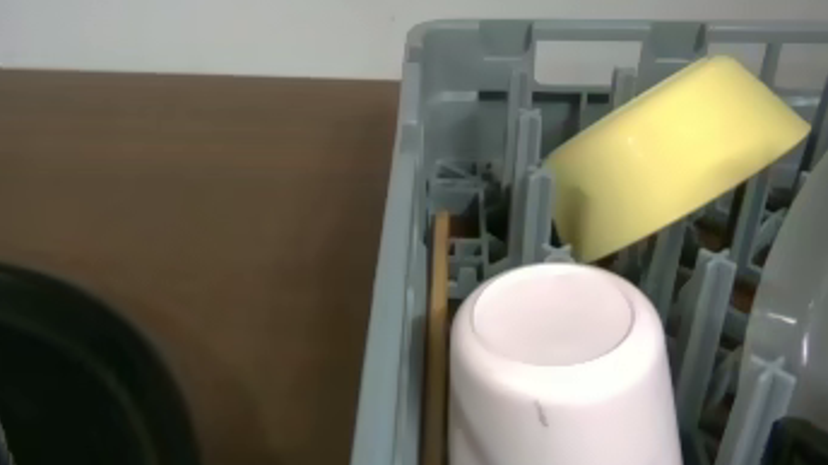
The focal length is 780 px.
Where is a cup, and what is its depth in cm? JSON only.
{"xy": [562, 422], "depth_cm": 20.0}
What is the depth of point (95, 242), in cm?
44.1
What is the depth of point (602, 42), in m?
0.461
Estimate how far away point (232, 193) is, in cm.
48.6
